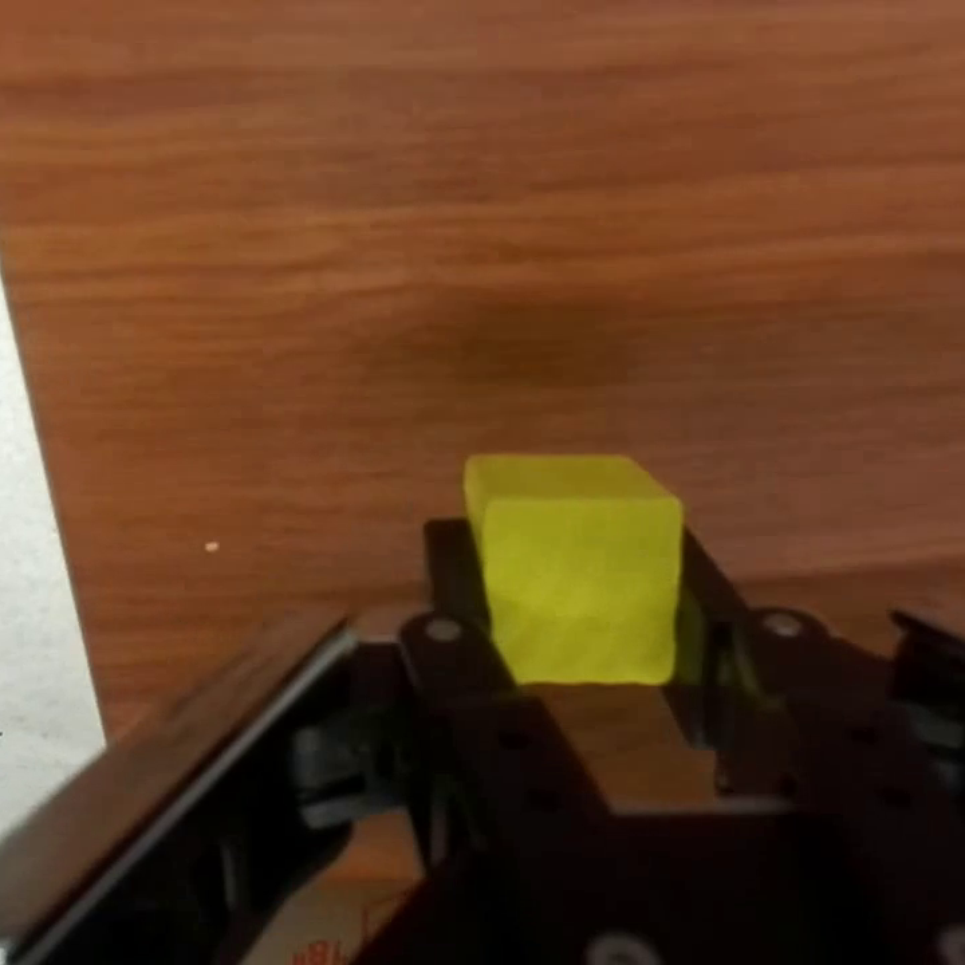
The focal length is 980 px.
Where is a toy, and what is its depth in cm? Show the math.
Pixel: (583, 591)
Edge pixels: (481, 570), (681, 570)
Apparent size = 681 - 481 = 200 px
Physical size ≈ 2.9 cm
Depth = focal length × physical size / apparent size = 980 × 2.9 / 200 = 14.2 cm
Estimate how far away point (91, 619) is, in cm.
22.9
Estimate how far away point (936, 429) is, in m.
0.193
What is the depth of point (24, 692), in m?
1.183
